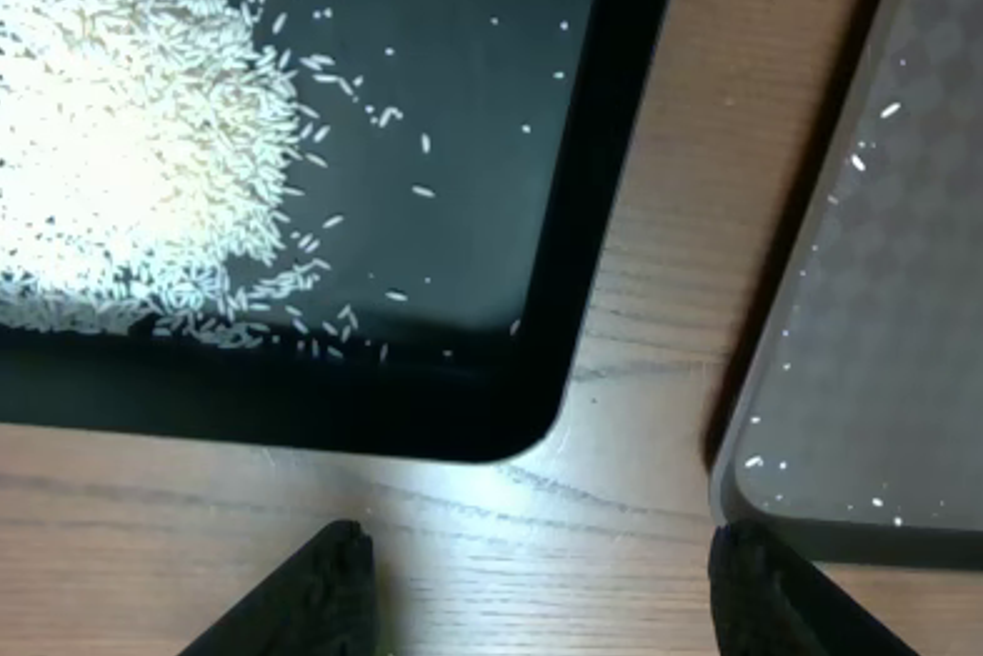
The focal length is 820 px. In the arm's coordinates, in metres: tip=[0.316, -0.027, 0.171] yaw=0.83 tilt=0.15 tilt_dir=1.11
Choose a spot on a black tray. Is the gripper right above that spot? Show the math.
Black tray: pixel (488, 249)
Where the gripper would land: (452, 156)
Gap right in the image ≈ 0.011 m
Gap up in the image ≈ -0.032 m
Image right, in the arm's axes = (cos(yaw), sin(yaw)) = (cos(0.83), sin(0.83)) = (0.675, 0.738)
Image up, in the arm's axes = (-sin(yaw), cos(yaw)) = (-0.738, 0.675)
Move = gap right × image right + gap up × image up = 0.011 × (0.675, 0.738) + (-0.032) × (-0.738, 0.675) = (0.031, -0.013) m
New position = tip + move = (0.316, -0.027) + (0.031, -0.013) = (0.347, -0.040) m
Length of the move = √(0.031² + (-0.013)²) = 0.034 m
Lined up (within 0.02 m)? 0.034 ≥ 0.02, so no
